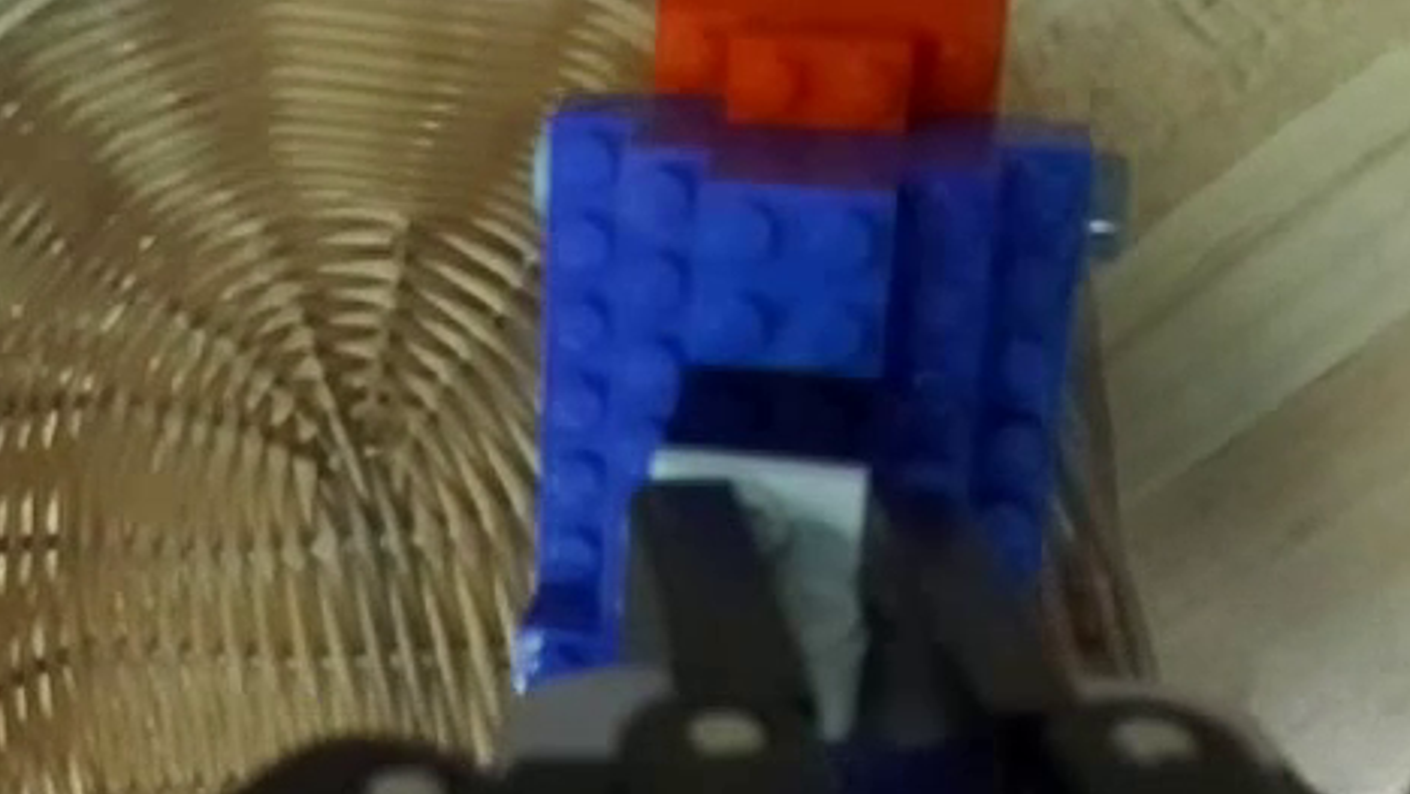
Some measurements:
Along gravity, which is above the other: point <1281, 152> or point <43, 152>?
point <43, 152>

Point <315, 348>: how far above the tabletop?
40 mm

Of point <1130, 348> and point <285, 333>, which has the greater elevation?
point <285, 333>

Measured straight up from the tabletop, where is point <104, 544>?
43 mm

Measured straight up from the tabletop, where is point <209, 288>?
40 mm

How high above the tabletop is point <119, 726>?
43 mm

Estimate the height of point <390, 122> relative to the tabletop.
41 mm

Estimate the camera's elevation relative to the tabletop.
269 mm

